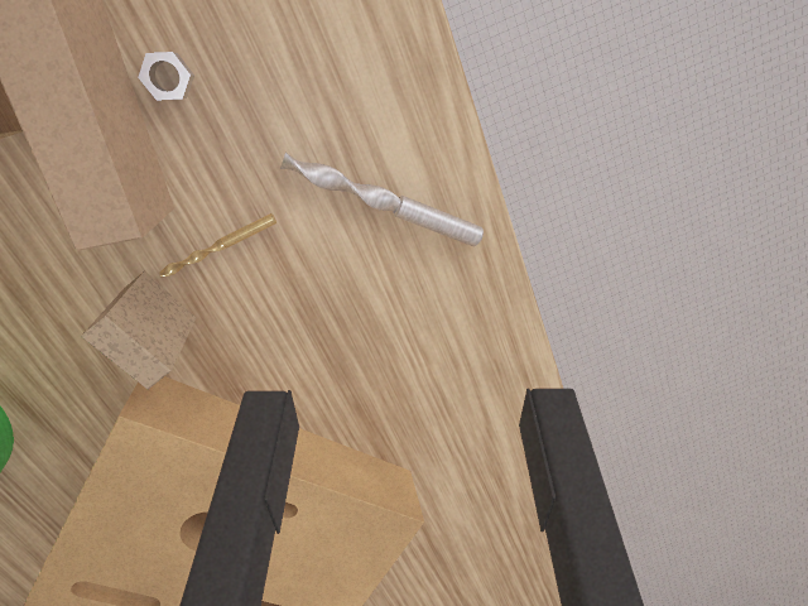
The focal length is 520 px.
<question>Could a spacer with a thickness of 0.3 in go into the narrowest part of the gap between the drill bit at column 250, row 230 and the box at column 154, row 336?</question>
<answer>No</answer>
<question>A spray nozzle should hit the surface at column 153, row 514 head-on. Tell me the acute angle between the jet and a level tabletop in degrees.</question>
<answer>90</answer>
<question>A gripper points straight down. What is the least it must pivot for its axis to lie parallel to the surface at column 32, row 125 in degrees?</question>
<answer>90</answer>
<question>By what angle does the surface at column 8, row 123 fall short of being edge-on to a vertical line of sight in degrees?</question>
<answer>0</answer>
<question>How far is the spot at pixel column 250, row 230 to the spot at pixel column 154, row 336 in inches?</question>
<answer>2.8</answer>
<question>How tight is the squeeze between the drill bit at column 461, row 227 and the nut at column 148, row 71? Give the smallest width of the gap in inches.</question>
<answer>2.0</answer>
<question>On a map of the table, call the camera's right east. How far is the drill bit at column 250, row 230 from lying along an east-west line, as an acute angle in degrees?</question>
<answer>24</answer>
